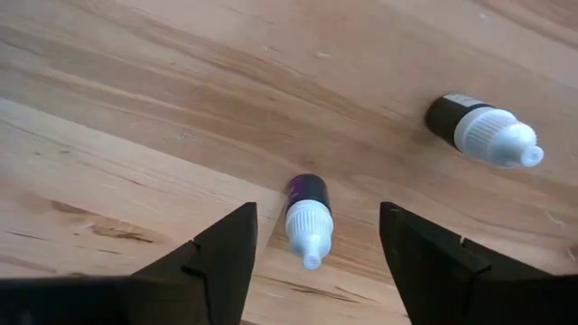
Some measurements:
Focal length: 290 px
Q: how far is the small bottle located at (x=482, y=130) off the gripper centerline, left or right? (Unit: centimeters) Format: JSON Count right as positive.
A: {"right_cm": 4.9}
